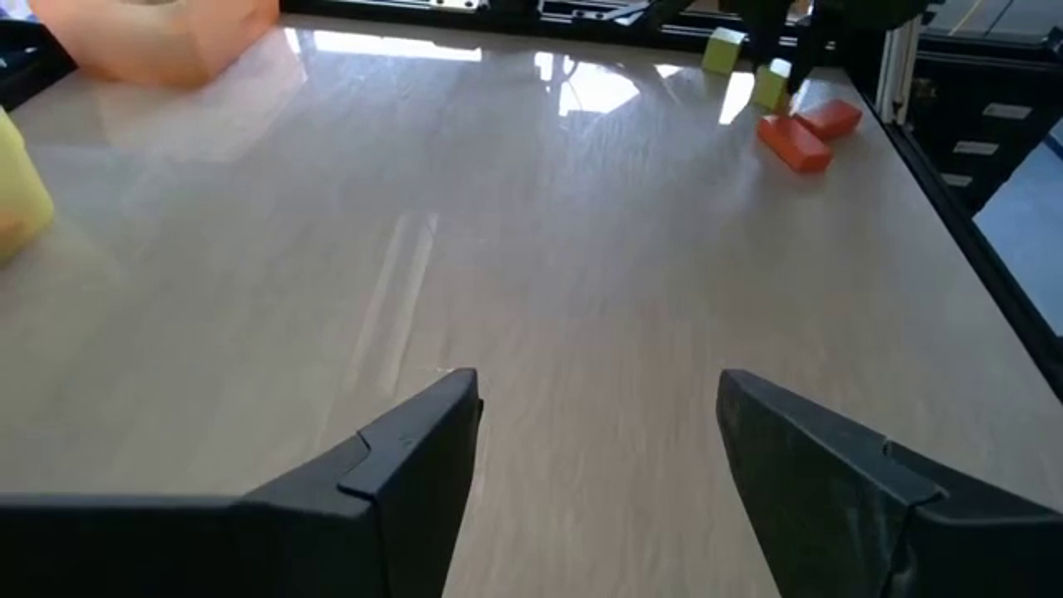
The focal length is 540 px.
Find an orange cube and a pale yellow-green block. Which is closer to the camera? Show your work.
Orange cube: at (784, 133), depth: about 43.4 cm
Pale yellow-green block: at (724, 42), depth: about 51.5 cm
Compare the depths: 43.4 < 51.5
Answer: orange cube
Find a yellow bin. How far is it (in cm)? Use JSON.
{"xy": [27, 210], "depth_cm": 31.7}
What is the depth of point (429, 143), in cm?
41.9
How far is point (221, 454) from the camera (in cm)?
24.3
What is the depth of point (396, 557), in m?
0.07
